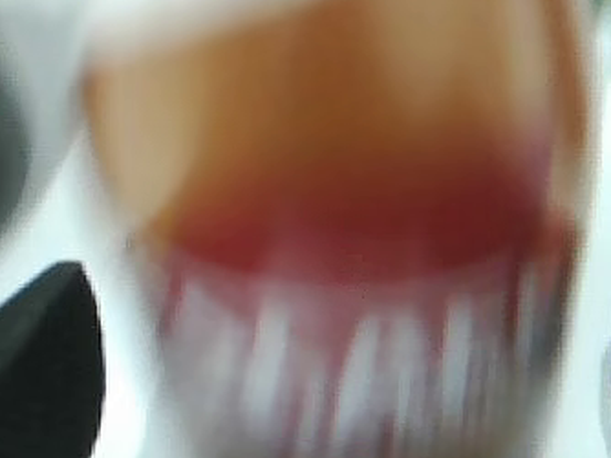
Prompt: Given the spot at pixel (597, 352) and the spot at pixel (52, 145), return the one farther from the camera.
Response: the spot at pixel (52, 145)

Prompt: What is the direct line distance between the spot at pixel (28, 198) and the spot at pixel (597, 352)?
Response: 11.6 centimeters

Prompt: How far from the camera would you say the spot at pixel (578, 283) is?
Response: 16.3 centimeters

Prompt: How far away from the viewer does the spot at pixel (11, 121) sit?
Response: 18.9 centimeters

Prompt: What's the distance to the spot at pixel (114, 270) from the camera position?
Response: 17.6 centimeters

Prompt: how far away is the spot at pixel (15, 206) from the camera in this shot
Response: 18.7 centimeters

